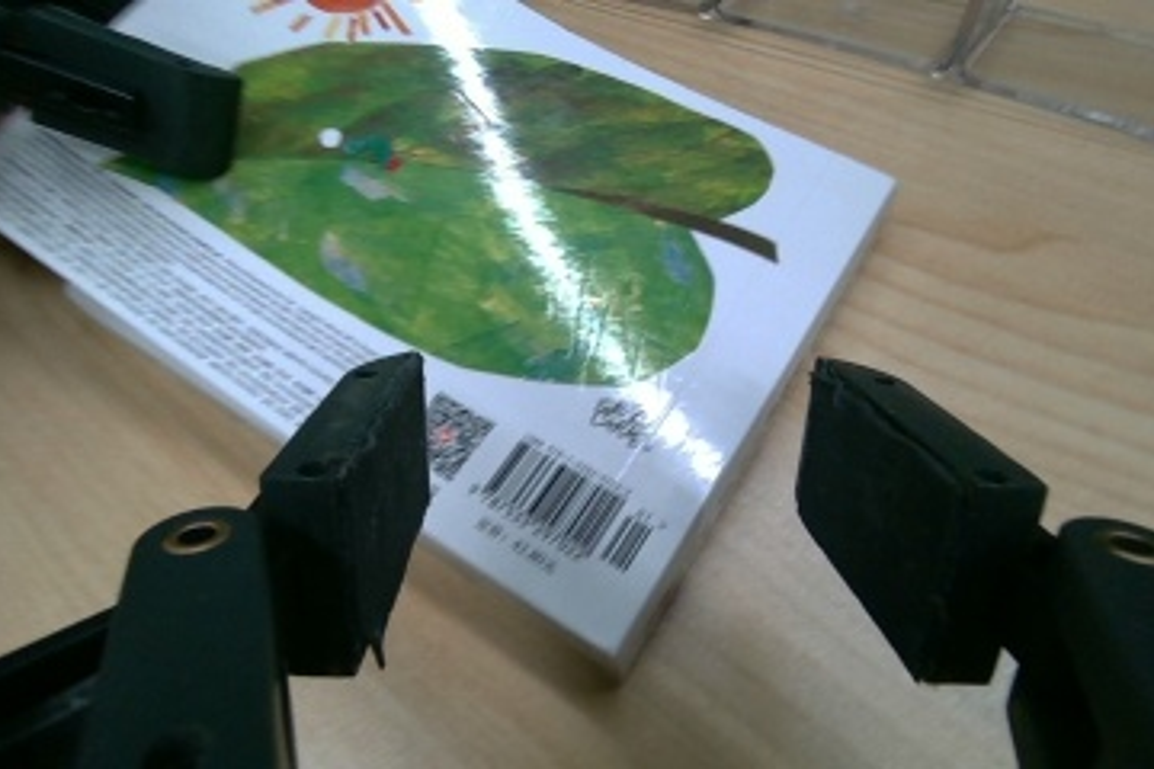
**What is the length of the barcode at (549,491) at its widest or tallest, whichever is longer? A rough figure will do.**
Physically, the barcode at (549,491) is about 2 cm in length.

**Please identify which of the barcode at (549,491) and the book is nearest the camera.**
In the depth comparison of the barcode at (549,491) and the book, the closer one is the barcode.

